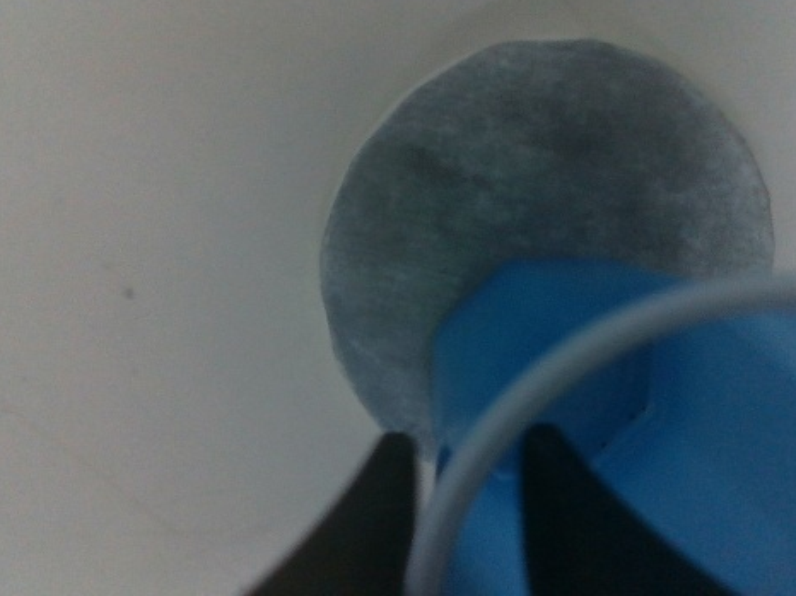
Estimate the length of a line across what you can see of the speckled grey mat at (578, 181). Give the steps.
Physical size ~ 8.4 cm
Endpoints: (326, 313), (717, 109)
Size in pixels = sqrt((717 - 326)**2 + (313 - 109)**2) = 441 px
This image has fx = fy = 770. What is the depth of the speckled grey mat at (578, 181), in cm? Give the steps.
Depth = focal length * physical size / size in pixels = 770 * 8.4 / 441 = 14.7 cm
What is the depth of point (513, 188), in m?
0.143
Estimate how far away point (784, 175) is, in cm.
15.7
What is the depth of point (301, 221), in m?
0.147
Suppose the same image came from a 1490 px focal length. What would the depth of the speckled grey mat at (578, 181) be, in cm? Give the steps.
Depth = focal length * physical size / size in pixels = 1490 * 8.4 / 441 = 28.4 cm
